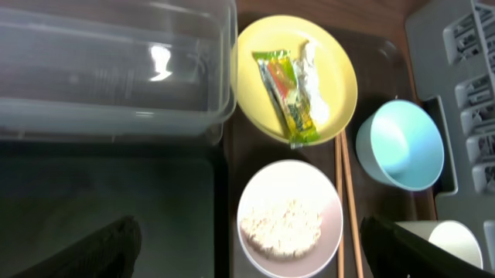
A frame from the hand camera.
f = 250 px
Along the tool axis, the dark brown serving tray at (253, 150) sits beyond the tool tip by 8in.
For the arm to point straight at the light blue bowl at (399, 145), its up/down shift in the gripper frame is 4in down.
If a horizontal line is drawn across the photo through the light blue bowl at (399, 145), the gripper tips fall below it.
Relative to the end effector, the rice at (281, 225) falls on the right.
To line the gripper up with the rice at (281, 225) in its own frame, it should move 1in right and 6in down.
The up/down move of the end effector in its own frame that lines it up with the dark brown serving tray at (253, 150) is 3in down.
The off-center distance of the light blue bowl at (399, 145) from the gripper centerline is 9in right.
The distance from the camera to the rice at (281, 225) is 11in.
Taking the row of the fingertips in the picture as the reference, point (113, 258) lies below it.
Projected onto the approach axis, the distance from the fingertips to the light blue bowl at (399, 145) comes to 10in.
